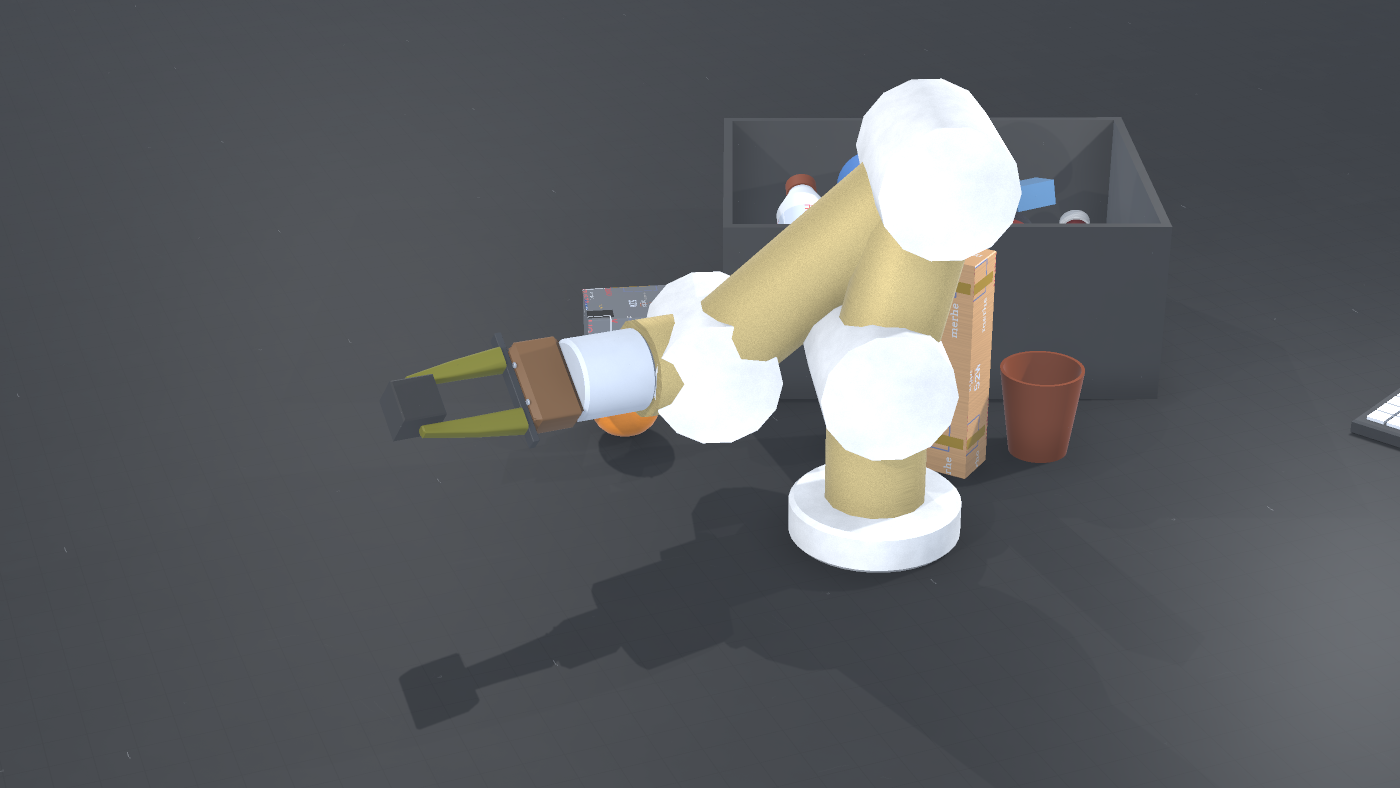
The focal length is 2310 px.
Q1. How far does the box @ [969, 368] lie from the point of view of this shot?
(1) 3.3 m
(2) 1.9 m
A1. (2)

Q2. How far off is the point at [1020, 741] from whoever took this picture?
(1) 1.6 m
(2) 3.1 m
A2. (1)

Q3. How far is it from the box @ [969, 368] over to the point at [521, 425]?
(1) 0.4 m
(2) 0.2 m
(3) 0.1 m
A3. (1)

